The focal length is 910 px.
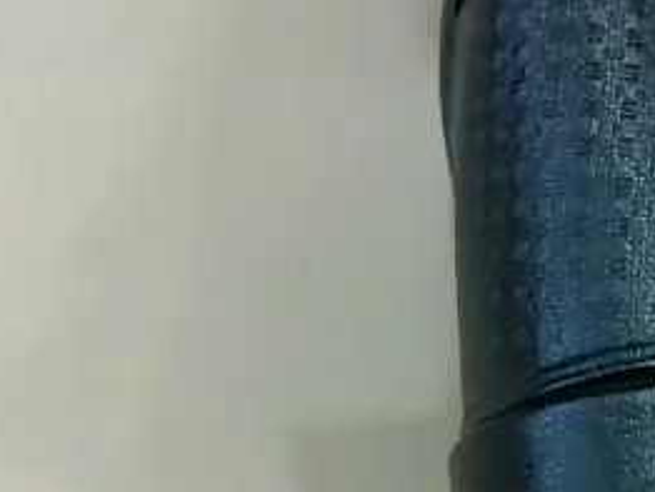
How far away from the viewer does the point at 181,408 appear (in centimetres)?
22.8

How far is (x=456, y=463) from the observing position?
4.71 inches

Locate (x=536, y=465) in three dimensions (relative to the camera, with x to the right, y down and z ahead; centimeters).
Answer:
(2.5, 2.6, 10.5)

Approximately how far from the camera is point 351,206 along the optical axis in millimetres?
209

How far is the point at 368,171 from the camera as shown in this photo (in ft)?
0.68

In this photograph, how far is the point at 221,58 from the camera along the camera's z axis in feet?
0.68

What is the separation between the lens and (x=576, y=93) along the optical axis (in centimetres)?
11.4

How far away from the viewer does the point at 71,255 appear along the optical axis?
22.7cm

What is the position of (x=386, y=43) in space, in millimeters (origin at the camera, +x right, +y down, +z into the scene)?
(12, -45, 200)

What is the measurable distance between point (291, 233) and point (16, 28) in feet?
0.29

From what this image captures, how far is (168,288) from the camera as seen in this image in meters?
0.22

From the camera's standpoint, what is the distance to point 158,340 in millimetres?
226

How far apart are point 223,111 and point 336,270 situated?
0.05m

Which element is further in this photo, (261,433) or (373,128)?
(261,433)

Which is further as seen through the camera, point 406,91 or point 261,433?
point 261,433

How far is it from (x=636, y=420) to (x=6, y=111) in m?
0.18

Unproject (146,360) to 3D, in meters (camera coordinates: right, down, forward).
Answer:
(-0.046, 0.028, 0.228)

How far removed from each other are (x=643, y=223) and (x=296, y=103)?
114mm

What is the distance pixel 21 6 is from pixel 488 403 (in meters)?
0.16
